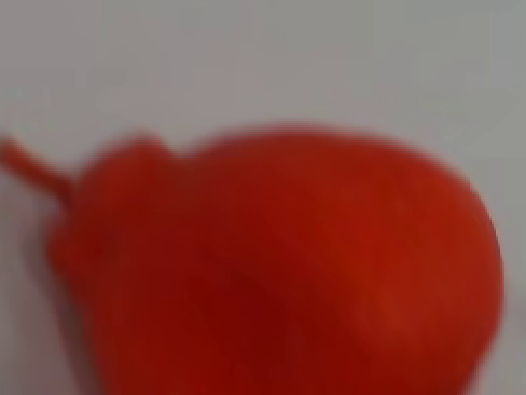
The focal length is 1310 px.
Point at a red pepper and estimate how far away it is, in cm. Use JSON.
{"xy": [285, 292], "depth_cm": 22.2}
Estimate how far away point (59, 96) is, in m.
0.291
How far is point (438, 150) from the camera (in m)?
0.331
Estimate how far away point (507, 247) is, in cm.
32.6
